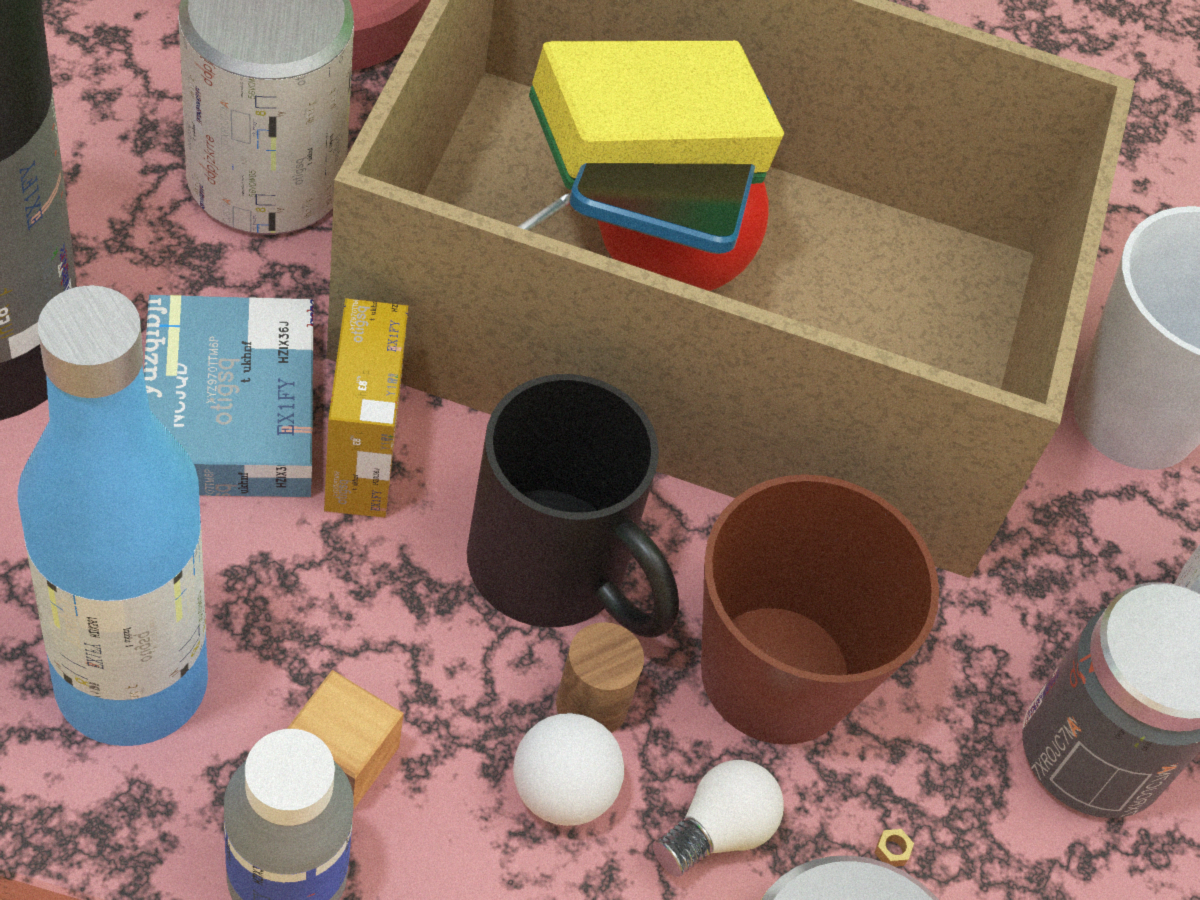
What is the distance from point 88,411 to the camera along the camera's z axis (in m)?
0.614

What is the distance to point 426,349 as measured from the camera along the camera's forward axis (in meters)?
0.862

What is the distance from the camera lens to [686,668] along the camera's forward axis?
828 mm

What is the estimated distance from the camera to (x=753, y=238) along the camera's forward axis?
894mm

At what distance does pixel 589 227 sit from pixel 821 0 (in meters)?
0.151

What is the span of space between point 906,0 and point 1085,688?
45.5 centimetres

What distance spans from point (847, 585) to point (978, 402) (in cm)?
9.7

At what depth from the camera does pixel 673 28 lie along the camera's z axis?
3.071 feet

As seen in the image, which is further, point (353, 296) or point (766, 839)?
point (353, 296)

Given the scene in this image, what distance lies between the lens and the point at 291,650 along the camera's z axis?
0.808 meters

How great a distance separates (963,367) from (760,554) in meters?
0.178

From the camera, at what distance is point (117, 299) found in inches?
23.94

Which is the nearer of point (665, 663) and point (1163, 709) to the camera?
point (1163, 709)

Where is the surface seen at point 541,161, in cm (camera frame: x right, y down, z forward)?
(-2.8, -14.0, 96.9)

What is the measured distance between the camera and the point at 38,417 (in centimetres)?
85.2

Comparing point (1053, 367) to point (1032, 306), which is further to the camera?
point (1032, 306)

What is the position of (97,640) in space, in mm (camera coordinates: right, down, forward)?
(-177, 67, 704)
